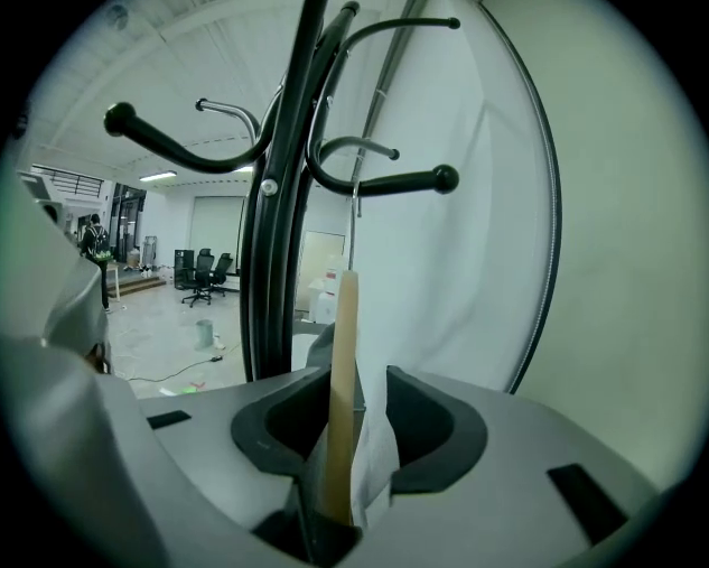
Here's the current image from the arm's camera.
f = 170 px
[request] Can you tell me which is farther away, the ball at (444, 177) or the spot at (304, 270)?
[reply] The spot at (304, 270)
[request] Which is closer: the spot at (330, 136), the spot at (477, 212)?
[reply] The spot at (477, 212)
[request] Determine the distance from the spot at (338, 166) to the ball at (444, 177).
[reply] 337.1 centimeters
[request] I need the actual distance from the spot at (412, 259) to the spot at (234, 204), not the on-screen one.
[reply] 529.5 centimeters
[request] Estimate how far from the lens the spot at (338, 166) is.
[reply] 272.9 centimeters
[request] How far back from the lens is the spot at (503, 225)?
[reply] 17.3 centimeters
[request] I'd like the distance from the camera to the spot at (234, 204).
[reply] 383.5 centimeters
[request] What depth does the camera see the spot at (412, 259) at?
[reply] 43.3 centimeters
